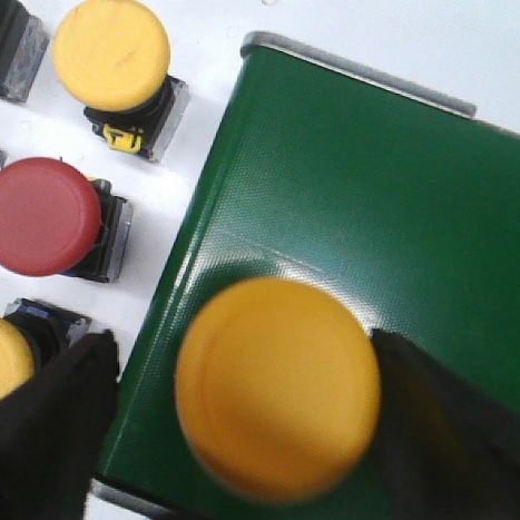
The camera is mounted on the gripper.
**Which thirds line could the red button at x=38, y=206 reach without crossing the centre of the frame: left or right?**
left

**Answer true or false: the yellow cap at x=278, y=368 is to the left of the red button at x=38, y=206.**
false

